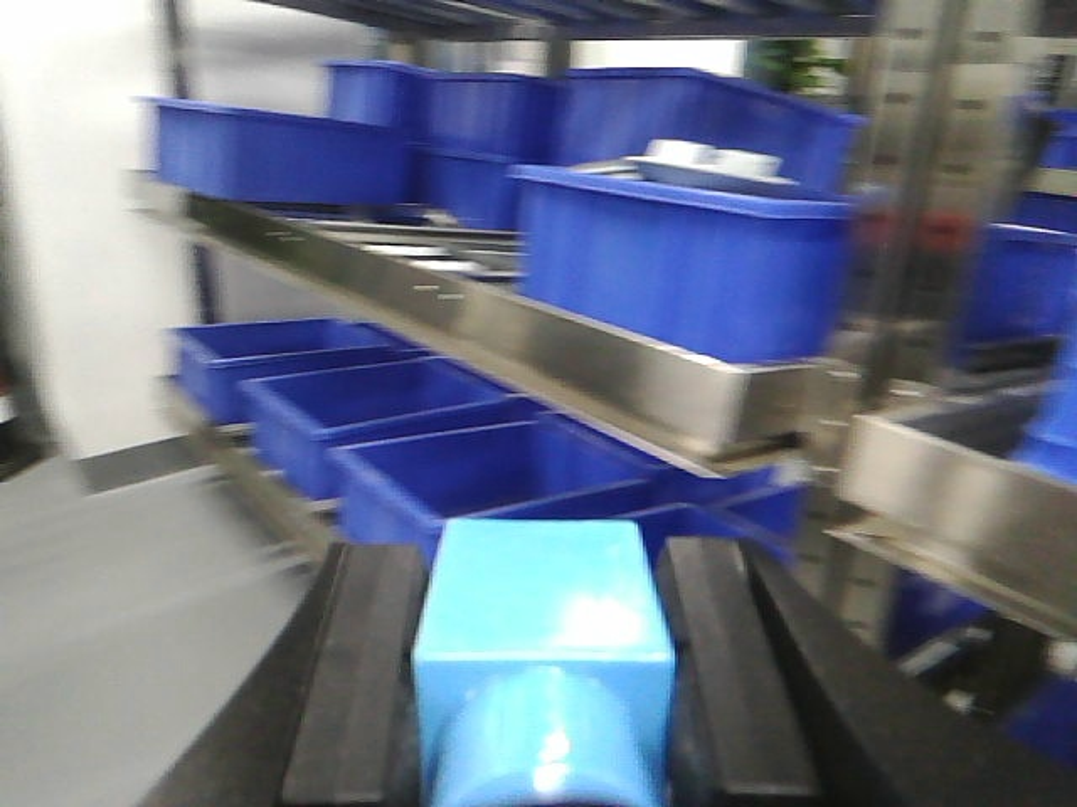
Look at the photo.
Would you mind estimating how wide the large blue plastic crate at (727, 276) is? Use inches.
5.8 inches.
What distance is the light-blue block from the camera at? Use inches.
3.6 inches.
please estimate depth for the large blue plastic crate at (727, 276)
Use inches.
30.2 inches.
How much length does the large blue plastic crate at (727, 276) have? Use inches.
13.9 inches.
